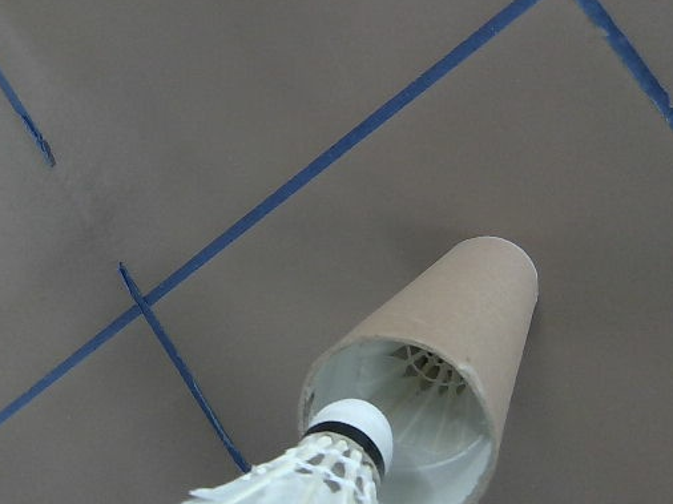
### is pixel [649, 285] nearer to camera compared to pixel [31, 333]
yep

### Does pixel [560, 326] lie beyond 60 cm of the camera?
nope

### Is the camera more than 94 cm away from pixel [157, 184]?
nope

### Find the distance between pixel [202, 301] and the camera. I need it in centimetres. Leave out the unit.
49.9

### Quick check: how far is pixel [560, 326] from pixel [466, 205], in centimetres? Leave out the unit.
9.8

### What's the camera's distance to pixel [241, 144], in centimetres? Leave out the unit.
46.6

